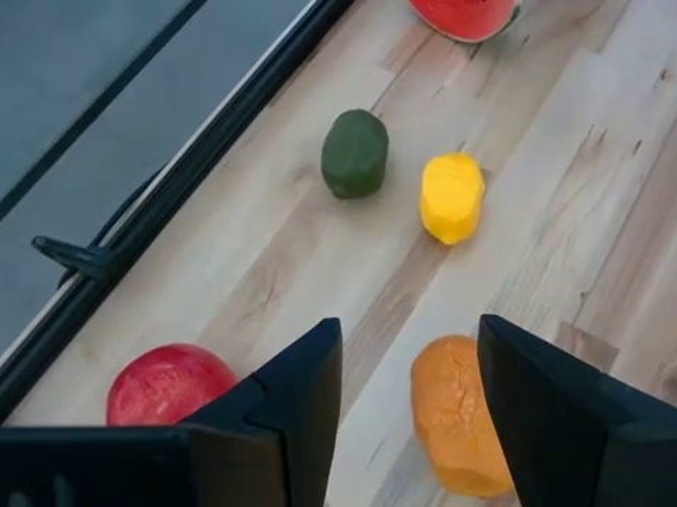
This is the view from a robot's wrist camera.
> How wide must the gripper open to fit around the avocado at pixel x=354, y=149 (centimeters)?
5.0 cm.
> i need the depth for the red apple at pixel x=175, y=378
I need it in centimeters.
27.2 cm.
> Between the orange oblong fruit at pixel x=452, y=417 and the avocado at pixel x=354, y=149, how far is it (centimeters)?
20.3 cm.
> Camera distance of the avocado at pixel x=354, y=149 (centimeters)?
34.7 cm.
